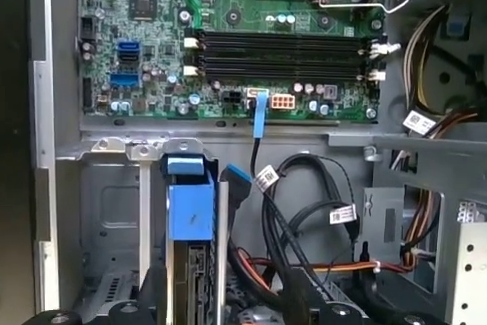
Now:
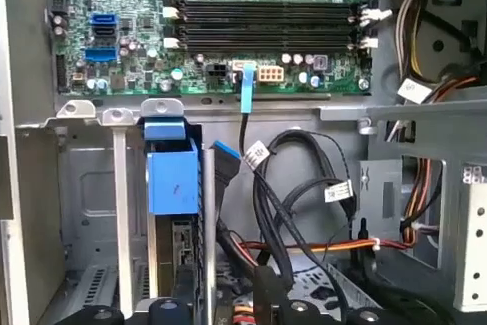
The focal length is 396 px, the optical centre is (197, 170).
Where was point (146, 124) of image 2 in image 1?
[169, 160]
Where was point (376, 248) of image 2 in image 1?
[376, 270]
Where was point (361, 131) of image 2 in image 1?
[367, 158]
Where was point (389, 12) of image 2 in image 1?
[398, 46]
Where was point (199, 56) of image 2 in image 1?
[216, 83]
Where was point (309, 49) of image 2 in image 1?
[320, 79]
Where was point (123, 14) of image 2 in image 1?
[147, 41]
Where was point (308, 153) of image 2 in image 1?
[316, 176]
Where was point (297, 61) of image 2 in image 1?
[308, 90]
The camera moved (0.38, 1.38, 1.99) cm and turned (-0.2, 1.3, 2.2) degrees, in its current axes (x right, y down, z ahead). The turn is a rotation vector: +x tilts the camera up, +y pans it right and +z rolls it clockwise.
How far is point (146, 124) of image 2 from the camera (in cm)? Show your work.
Match in image 1: (169, 160)
Lens distortion: small
With the camera's turn undone = (169, 160) rotated by (0.2, -1.3, -2.2) degrees = (160, 160)
Shift in y = 160 - 124 = 36 px
Pixels from centre = 160 - 170 = -10 px
Depth = (focal length * move down - pixels from centre * move ahead) / shift = (396 * 1.38 - (-10) * 1.99) / 36 = (546.48 - (-19.9)) / 36 = 566.38 / 36 = 15.7 cm
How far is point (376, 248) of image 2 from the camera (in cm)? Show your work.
Match in image 1: (376, 270)
Lens distortion: small
With the camera's turn undone = (376, 270) rotated by (0.2, -1.3, -2.2) degrees = (369, 261)
Shift in y = 261 - 248 = 13 px
Pixels from centre = 261 - 170 = 91 px
Depth = (focal length * move down - pixels from centre * move ahead) / shift = (396 * 1.38 - 91 * 1.99) / 13 = (546.48 - 181.09) / 13 = 365.39 / 13 = 28.1 cm
